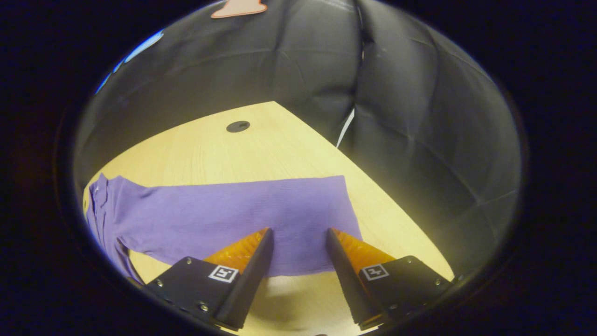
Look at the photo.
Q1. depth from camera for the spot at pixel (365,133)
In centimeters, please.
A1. roughly 51.1 cm

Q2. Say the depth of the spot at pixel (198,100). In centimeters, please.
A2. roughly 35.6 cm

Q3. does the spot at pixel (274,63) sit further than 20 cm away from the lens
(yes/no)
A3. yes

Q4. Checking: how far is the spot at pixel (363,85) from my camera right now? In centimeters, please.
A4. roughly 43.2 cm

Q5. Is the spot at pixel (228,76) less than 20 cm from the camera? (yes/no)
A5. no

